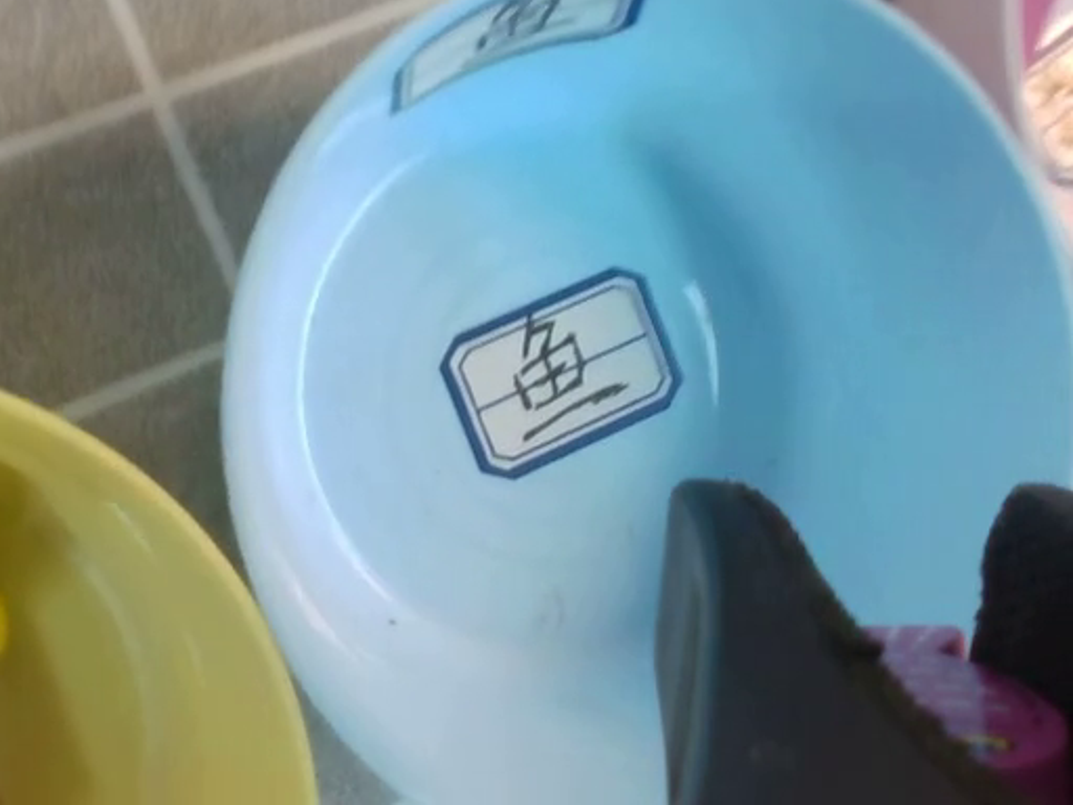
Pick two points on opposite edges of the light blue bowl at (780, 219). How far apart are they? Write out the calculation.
True span ≈ 12.2 cm
Edges: (249, 576), (1013, 139)
Apparent span = sqrt((1013 - 249)^2 + (576 - 139)^2) = 880 px
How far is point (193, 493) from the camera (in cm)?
19.6
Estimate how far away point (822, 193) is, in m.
0.201
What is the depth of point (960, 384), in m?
0.196
